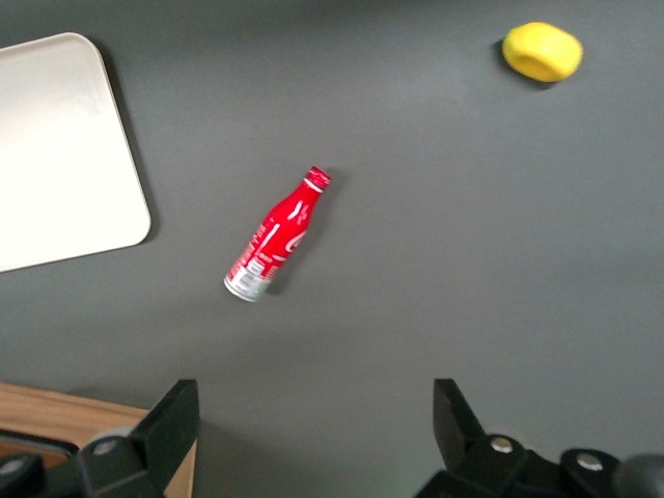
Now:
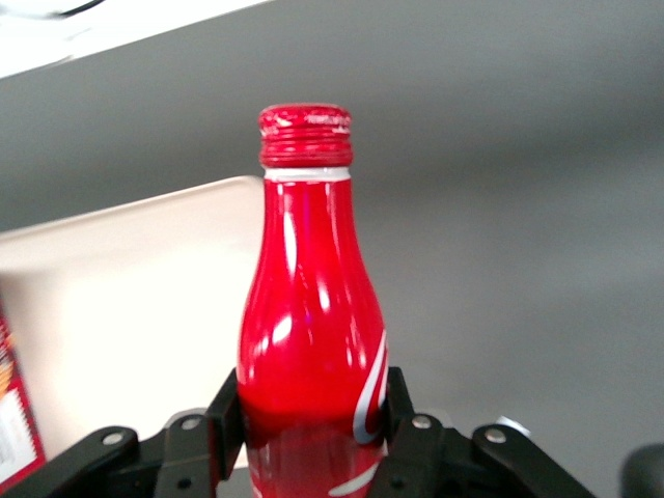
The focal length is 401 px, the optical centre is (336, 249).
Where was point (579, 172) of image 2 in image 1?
[300, 31]
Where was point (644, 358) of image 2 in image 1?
[350, 166]
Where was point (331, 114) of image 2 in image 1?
moved
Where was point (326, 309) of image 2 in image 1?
moved
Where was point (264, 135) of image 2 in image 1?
moved
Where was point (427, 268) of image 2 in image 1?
[201, 106]
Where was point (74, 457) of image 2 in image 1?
on the gripper
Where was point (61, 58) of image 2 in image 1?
out of view
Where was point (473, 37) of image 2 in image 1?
out of view
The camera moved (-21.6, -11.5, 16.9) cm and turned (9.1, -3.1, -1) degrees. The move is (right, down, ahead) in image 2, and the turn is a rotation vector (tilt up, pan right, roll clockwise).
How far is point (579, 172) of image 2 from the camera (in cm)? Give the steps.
Match in image 1: (300, 31)
Lens distortion: small
With the camera's turn undone = (300, 31) rotated by (-9.1, 3.1, 1) degrees = (327, 108)
Shift in x = 327 - 579 = -252 px
Pixels from centre = 327 - 336 = -9 px
Depth = (focal length * move right - pixels from centre * move ahead) / shift = (401 * (-21.6) - (-9) * 16.9) / (-252) = (-8661.6 - (-152.1)) / (-252) = -8509.5 / (-252) = 33.8 cm
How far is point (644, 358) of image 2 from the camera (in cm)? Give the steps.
Match in image 1: (350, 166)
Lens distortion: small
With the camera's turn undone = (350, 166) rotated by (-9.1, 3.1, 1) degrees = (372, 231)
Shift in x = 372 - 644 = -272 px
Pixels from centre = 372 - 336 = 36 px
Depth = (focal length * move right - pixels from centre * move ahead) / shift = (401 * (-21.6) - 36 * 16.9) / (-272) = (-8661.6 - 608.4) / (-272) = -9270 / (-272) = 34.1 cm
